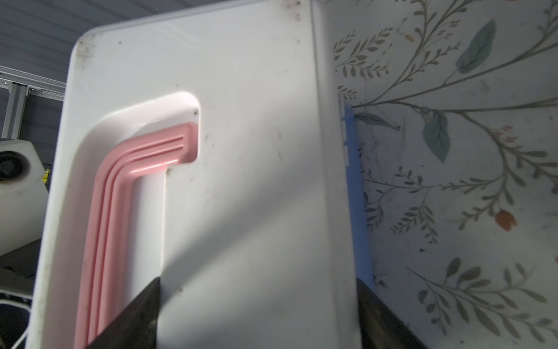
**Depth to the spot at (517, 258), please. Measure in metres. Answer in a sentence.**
Seen from the camera, the spot at (517, 258) lies at a depth of 0.136 m.

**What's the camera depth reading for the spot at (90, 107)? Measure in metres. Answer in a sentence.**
In camera coordinates, the spot at (90, 107) has a depth of 0.096 m.

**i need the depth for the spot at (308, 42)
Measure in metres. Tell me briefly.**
The spot at (308, 42) sits 0.091 m from the camera.

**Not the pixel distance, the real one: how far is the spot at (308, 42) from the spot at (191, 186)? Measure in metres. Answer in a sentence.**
The actual distance between the spot at (308, 42) and the spot at (191, 186) is close to 0.074 m.

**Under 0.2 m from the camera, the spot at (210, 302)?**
Yes.

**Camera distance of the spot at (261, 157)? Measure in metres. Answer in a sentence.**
Seen from the camera, the spot at (261, 157) lies at a depth of 0.085 m.

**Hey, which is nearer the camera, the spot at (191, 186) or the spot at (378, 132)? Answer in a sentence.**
Of the two, the spot at (191, 186) and the spot at (378, 132), the one nearest the camera is the spot at (191, 186).

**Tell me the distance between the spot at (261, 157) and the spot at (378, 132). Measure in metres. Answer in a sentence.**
From the spot at (261, 157) to the spot at (378, 132) it is 0.145 m.

